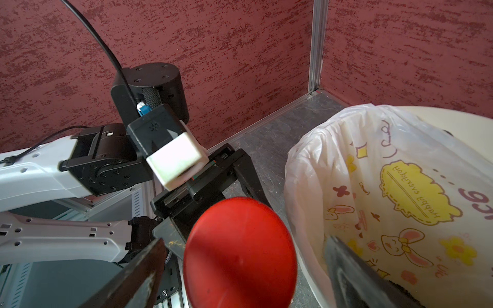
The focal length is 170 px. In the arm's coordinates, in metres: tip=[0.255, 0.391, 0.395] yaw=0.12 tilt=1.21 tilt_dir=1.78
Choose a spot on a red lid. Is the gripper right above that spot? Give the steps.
Red lid: pixel (240, 255)
Spot straight below the gripper: (244, 249)
Error right in the image ≈ -0.001 m
Error up in the image ≈ -0.003 m
Image right, in the arm's axes = (cos(yaw), sin(yaw)) = (cos(0.12), sin(0.12)) = (0.993, 0.120)
Image up, in the arm's axes = (-sin(yaw), cos(yaw)) = (-0.120, 0.993)
Move = error right * image right + error up * image up = -0.001 * (0.993, 0.120) + (-0.003) * (-0.120, 0.993) = (-0.001, -0.003) m
New position = tip + move = (0.255, 0.391) + (-0.001, -0.003) = (0.254, 0.388) m
Length of the move = sqrt((-0.001)^2 + (-0.003)^2) = 0.003 m
Lined up (within 0.02 m)? 0.003 < 0.02, so yes
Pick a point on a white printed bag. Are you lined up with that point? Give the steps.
White printed bag: pixel (373, 186)
Spot straight below the gripper: (244, 249)
Error right in the image ≈ 0.163 m
Error up in the image ≈ 0.117 m
Image right, in the arm's axes = (cos(yaw), sin(yaw)) = (cos(0.12), sin(0.12)) = (0.993, 0.120)
Image up, in the arm's axes = (-sin(yaw), cos(yaw)) = (-0.120, 0.993)
Move = error right * image right + error up * image up = 0.163 * (0.993, 0.120) + 0.117 * (-0.120, 0.993) = (0.148, 0.136) m
New position = tip + move = (0.255, 0.391) + (0.148, 0.136) = (0.403, 0.527) m
Length of the move = sqrt(0.148^2 + 0.136^2) = 0.201 m
Lined up (within 0.02 m)? 0.201 >= 0.02, so no
